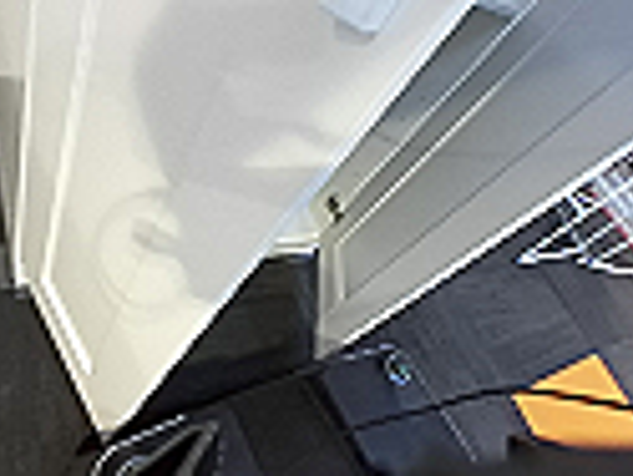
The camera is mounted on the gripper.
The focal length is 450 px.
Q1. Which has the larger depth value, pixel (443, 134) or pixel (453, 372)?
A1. pixel (453, 372)

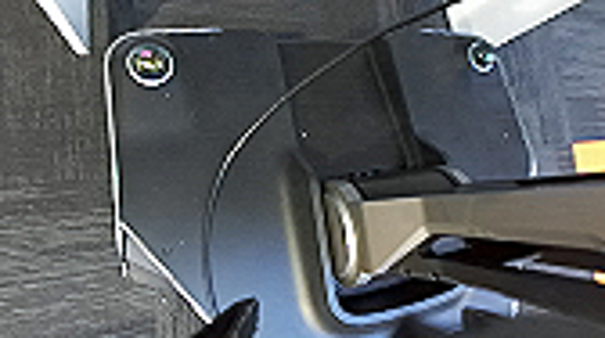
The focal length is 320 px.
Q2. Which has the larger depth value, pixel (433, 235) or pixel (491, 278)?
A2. pixel (433, 235)

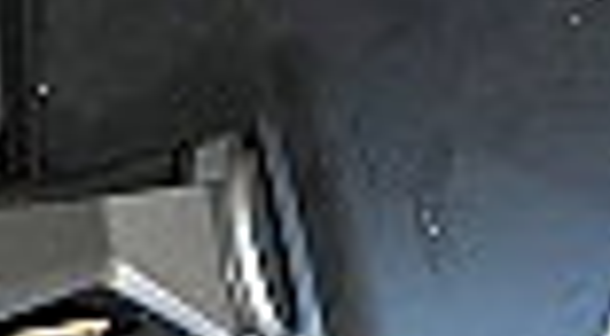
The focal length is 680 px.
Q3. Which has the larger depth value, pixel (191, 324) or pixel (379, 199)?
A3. pixel (379, 199)

